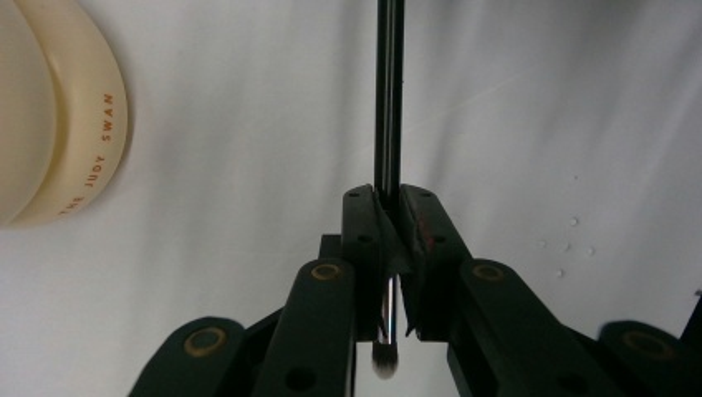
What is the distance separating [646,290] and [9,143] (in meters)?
0.228

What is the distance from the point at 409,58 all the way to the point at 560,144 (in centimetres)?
6.7

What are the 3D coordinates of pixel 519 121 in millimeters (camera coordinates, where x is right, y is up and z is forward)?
(64, 30, 138)

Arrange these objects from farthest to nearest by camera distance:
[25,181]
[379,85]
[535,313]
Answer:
[25,181] > [379,85] > [535,313]

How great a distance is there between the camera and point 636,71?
0.130 metres

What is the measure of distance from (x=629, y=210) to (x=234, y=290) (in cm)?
16.9

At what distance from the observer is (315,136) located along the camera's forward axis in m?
0.147

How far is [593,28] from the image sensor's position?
0.421 ft

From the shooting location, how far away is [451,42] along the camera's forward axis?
0.441ft

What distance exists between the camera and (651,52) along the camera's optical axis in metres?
0.128

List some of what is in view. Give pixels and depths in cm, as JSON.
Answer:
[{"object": "brush", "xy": [389, 100], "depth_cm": 8.6}]

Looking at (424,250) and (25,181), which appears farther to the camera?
(25,181)

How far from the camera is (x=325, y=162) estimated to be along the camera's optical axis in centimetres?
14.9

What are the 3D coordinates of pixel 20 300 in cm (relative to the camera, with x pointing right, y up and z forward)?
(-16.6, -5.1, 18.0)

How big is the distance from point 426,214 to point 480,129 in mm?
69

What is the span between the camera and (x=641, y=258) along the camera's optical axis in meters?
0.143

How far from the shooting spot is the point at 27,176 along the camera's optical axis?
10.9 centimetres

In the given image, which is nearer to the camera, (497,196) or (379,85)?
(379,85)
